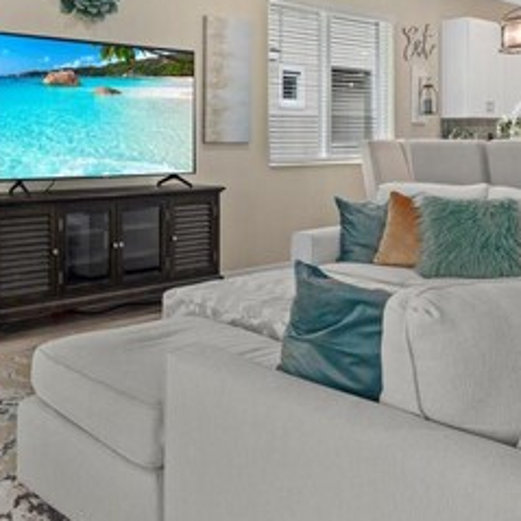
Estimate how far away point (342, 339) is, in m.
1.480
